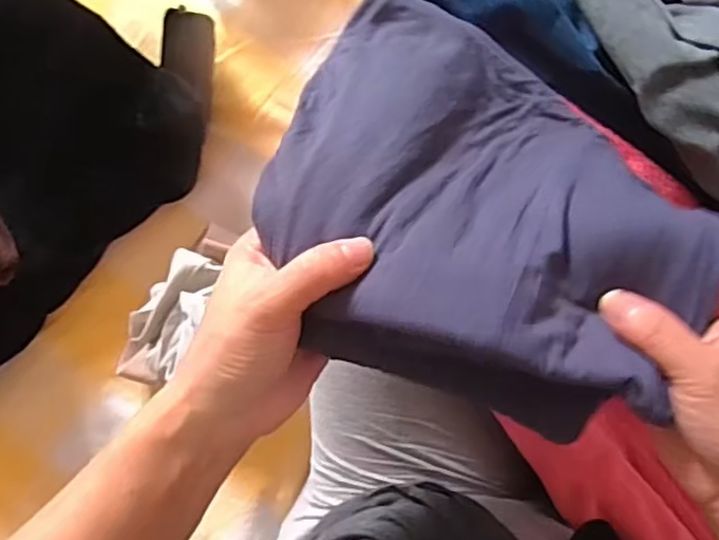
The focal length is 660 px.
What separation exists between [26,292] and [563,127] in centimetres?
42.5

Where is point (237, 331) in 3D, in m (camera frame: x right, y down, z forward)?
(-0.053, 0.026, 0.307)

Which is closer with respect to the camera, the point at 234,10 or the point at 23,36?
the point at 23,36

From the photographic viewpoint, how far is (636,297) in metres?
0.302

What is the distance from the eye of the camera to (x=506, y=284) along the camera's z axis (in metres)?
0.298

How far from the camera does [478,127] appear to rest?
1.243ft

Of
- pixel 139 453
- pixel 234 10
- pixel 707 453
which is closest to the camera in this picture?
pixel 707 453

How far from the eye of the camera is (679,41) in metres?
0.447

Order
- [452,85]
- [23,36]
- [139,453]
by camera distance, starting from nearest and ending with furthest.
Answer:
[139,453] → [452,85] → [23,36]

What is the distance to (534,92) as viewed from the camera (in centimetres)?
39.9

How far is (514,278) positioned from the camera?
29.9cm

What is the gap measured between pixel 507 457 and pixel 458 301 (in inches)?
7.11

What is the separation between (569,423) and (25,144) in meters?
0.442

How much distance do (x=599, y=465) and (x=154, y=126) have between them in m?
0.416

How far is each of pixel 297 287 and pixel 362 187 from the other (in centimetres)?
6.1

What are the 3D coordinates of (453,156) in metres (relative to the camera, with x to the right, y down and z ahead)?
(0.054, -0.064, 0.361)

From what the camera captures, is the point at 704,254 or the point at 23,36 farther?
the point at 23,36

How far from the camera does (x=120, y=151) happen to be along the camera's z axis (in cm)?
54.1

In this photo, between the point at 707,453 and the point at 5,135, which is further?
the point at 5,135

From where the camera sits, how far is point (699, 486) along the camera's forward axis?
1.003ft

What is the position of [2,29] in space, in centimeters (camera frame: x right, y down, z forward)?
(-26.0, -18.0, 51.0)

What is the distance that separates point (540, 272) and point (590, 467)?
0.195m

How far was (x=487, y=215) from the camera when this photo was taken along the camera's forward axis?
0.324m
